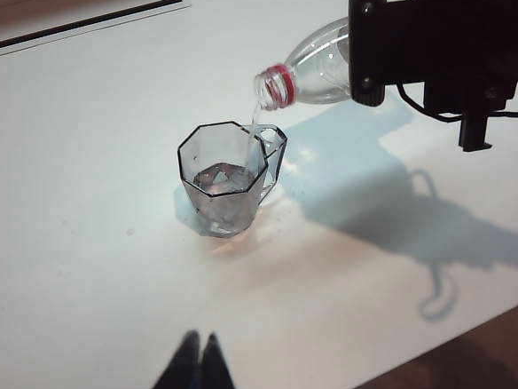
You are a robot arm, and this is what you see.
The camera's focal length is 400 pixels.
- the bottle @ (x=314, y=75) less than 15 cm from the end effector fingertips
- No.
